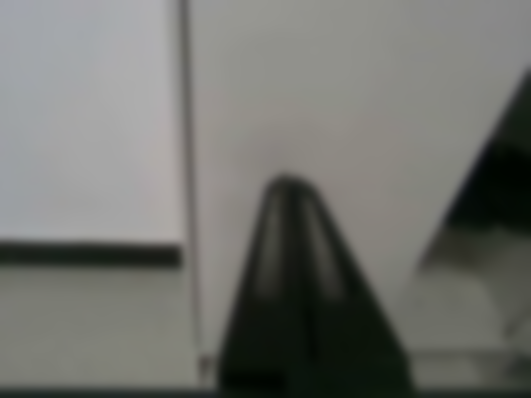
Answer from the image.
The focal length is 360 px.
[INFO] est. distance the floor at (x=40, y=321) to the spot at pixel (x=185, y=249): 51 cm
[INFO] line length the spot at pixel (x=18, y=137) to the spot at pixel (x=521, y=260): 82 cm
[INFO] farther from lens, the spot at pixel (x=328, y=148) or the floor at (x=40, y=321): The floor at (x=40, y=321)
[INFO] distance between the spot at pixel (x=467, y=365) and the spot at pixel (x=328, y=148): 62 cm
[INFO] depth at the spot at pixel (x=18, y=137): 57 cm
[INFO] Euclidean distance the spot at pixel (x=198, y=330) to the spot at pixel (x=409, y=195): 29 cm
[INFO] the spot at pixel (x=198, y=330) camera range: 44 cm
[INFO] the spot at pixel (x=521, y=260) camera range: 56 cm
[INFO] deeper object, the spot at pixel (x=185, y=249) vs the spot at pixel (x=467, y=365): The spot at pixel (x=467, y=365)
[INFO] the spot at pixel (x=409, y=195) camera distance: 33 cm
